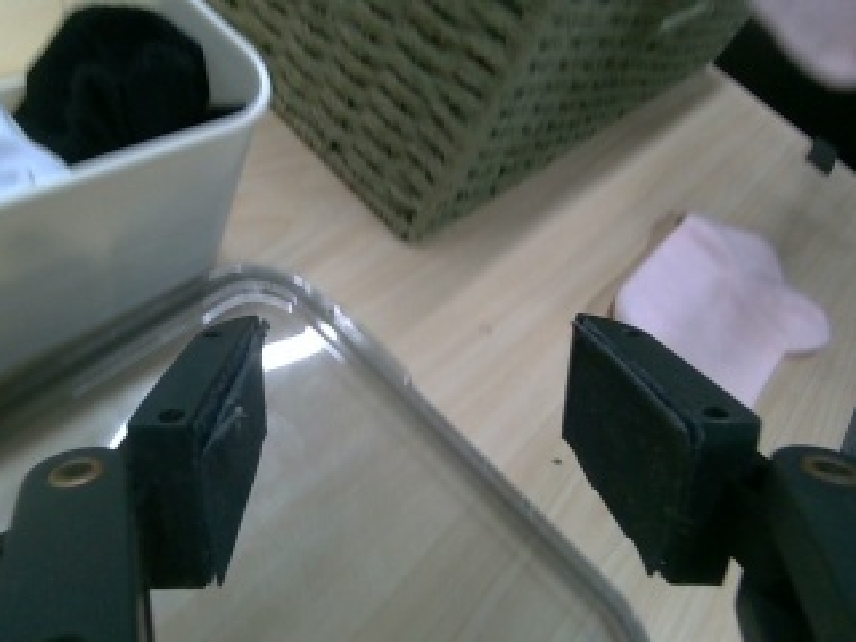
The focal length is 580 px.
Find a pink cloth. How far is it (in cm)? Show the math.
Pixel: (710, 298)
Endpoints: (653, 254), (800, 352)
Apparent size = sqrt((800 - 653)^2 + (352 - 254)^2) = 177 px
Physical size ≈ 8.4 cm
Distance = focal length * physical size / apparent size = 580 * 8.4 / 177 = 27.5 cm
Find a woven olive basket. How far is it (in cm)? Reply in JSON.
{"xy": [442, 92], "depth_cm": 20.4}
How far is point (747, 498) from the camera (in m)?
0.067
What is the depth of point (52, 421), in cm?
16.9
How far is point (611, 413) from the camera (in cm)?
8.7
